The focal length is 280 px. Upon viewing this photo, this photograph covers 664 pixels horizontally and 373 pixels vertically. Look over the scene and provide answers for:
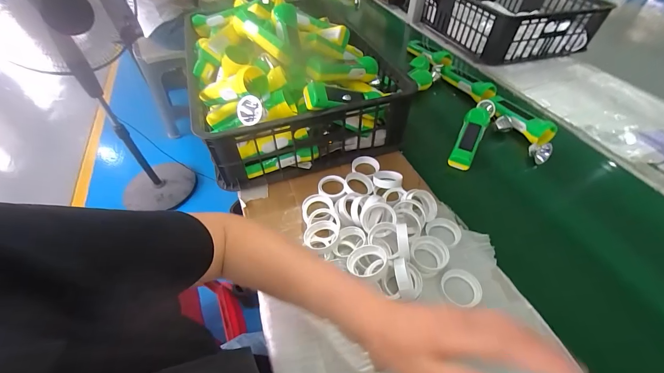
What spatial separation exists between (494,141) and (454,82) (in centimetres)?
20.2

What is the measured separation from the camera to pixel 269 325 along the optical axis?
0.378m

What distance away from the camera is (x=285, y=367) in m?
0.348

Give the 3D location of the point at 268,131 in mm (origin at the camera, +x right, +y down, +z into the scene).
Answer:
(-105, -90, 466)

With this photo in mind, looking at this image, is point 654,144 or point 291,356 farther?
point 654,144

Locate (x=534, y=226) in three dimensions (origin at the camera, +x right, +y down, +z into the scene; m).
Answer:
(0.402, 0.079, 0.563)

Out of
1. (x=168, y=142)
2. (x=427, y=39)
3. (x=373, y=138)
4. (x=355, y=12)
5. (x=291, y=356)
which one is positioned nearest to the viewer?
(x=291, y=356)

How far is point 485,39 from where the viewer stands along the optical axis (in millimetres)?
858

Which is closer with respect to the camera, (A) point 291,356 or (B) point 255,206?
(A) point 291,356

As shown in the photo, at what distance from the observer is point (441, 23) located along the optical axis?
1038 millimetres

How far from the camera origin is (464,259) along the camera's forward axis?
434 mm

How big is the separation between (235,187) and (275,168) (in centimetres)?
8.2

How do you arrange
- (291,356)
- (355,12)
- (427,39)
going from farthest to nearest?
(355,12)
(427,39)
(291,356)

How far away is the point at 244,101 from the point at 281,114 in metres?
0.064

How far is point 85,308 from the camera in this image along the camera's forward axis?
17.9cm

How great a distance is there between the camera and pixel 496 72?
32.58 inches

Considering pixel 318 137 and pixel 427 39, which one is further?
pixel 427 39

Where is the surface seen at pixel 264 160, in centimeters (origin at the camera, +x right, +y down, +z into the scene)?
(-12.2, -4.7, 51.5)

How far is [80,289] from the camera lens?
7.05 inches

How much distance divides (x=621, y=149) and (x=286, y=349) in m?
0.776

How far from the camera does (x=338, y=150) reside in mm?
580

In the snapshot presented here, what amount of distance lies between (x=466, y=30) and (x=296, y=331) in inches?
39.34

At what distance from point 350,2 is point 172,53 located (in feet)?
3.264
